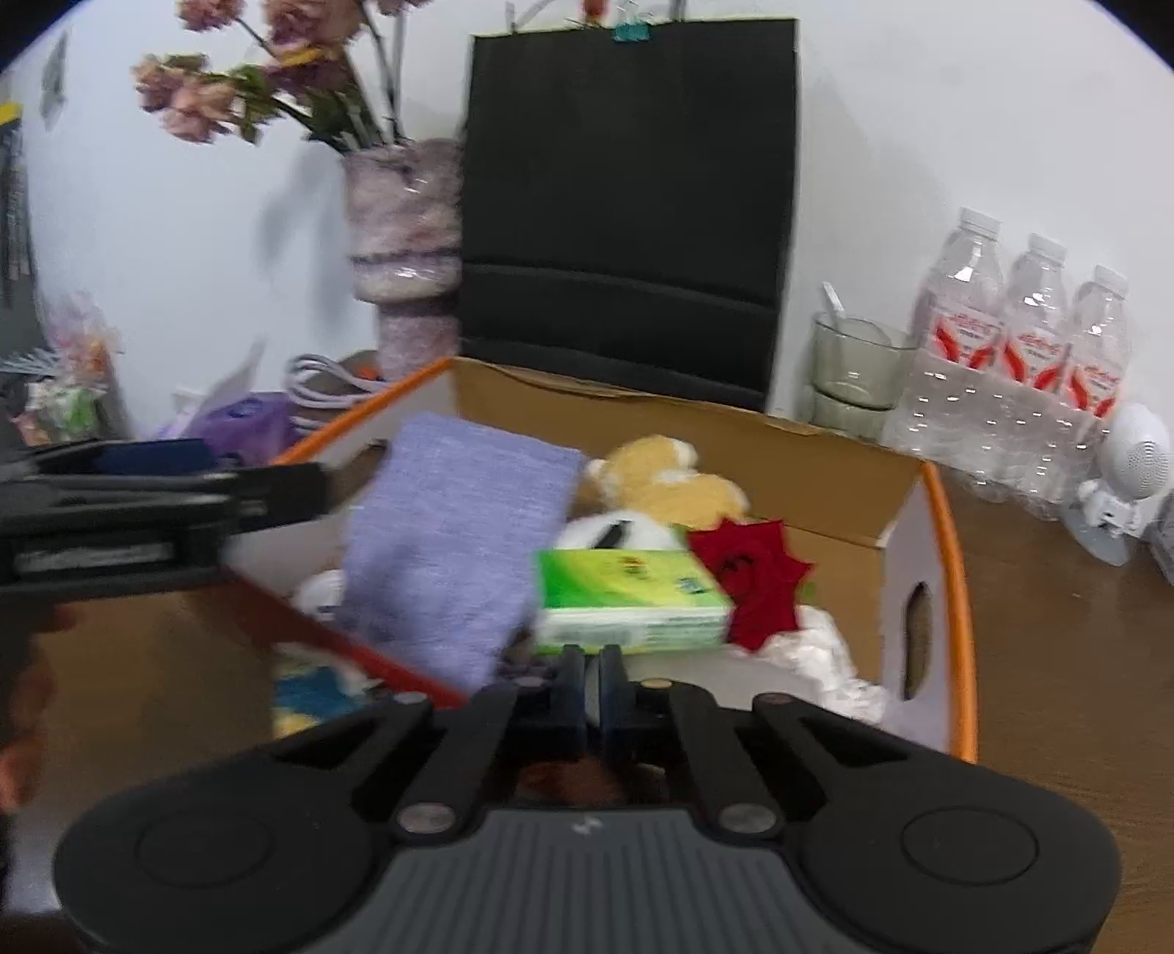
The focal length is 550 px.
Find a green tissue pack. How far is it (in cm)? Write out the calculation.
Pixel: (637, 601)
Endpoints: (542, 599), (730, 601)
Apparent size = √((730 - 542)² + (601 - 599)²) = 188 px
Actual size ≈ 6.6 cm
Depth = focal length × actual size / apparent size = 550 × 6.6 / 188 = 19.3 cm
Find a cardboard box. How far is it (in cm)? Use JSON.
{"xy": [866, 511], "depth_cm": 30.9}
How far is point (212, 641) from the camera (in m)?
0.254
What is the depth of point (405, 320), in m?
0.468
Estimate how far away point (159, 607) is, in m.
0.270
